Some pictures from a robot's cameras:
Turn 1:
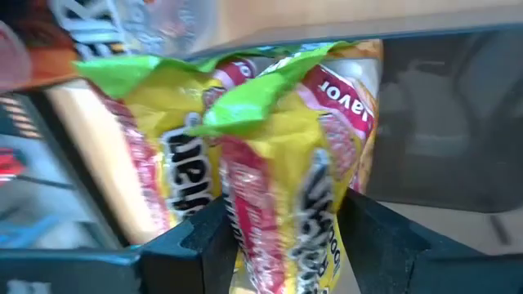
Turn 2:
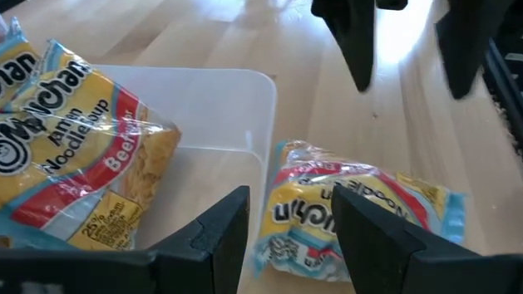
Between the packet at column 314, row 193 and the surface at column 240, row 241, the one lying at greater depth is the packet at column 314, row 193.
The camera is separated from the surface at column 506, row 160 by twenty-four centimetres.
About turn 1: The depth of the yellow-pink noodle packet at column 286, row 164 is seven centimetres.
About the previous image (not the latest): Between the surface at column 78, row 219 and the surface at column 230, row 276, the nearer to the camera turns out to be the surface at column 230, row 276.
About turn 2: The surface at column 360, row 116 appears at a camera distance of twenty-seven centimetres.
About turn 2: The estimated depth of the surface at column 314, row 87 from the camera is thirty-one centimetres.
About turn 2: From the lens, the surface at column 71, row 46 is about thirty-eight centimetres away.
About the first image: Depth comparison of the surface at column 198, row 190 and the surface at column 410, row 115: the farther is the surface at column 410, row 115.
